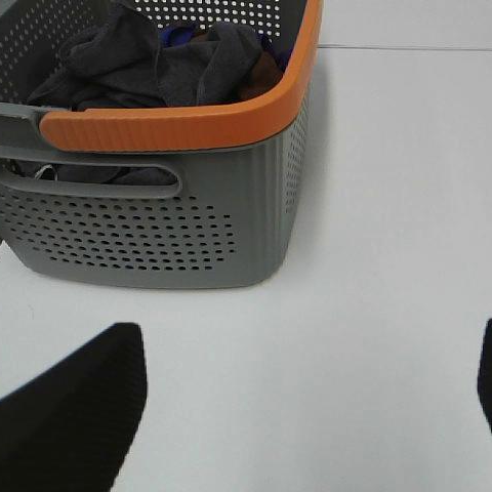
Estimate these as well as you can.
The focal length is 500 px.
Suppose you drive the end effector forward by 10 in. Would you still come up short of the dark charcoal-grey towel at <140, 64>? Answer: Yep.
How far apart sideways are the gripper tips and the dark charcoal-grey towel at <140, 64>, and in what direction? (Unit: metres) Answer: Seen from the wrist camera, the dark charcoal-grey towel at <140, 64> is offset from the fingertips by 0.152 m to the left.
